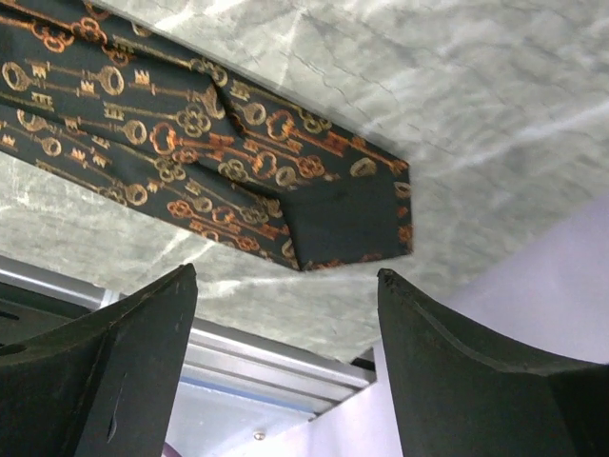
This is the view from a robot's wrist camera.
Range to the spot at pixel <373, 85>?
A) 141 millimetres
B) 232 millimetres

A

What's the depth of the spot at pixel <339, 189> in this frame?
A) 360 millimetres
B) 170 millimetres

B

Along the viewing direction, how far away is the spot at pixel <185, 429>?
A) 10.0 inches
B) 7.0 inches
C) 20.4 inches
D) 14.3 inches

D

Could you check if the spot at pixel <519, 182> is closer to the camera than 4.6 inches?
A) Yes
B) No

B

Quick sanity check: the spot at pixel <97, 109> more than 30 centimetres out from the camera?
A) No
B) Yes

A

